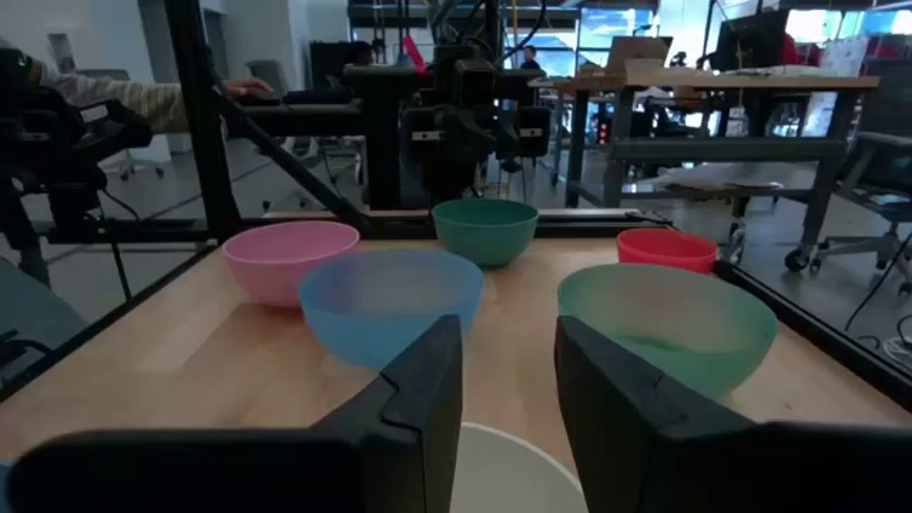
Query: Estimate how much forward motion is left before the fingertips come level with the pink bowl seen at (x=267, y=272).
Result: 33.6 cm
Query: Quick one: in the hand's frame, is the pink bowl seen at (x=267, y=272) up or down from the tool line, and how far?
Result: down: 12.1 cm
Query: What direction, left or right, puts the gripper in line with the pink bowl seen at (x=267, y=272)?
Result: left
